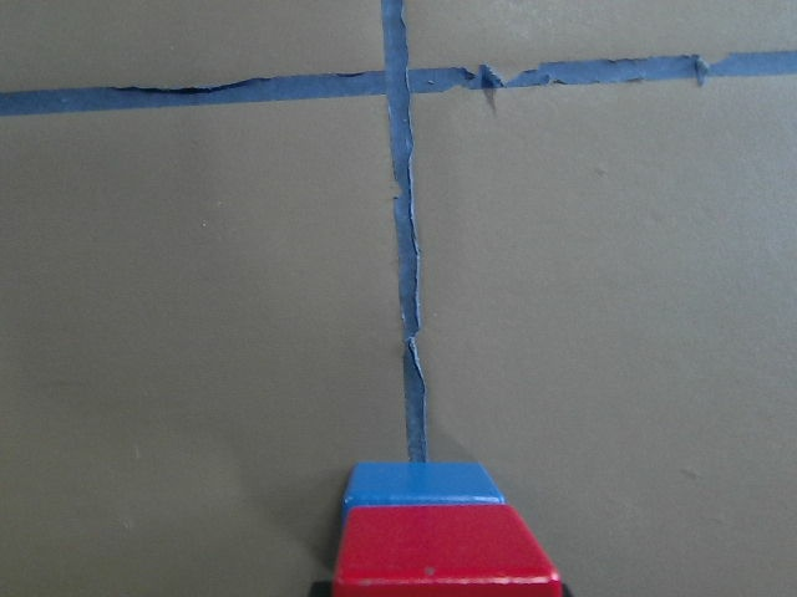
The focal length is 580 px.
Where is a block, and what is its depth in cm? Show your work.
Pixel: (400, 550)
Opposite edges: (340, 550), (542, 550)
Apparent span = 542 − 340 = 202 px
Real span ≈ 5.1 cm
Depth = focal length × real span ÷ apparent span = 580 × 5.1 ÷ 202 = 14.6 cm
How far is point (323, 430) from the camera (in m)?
0.229
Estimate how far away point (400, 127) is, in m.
0.236
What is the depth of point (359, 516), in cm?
16.8
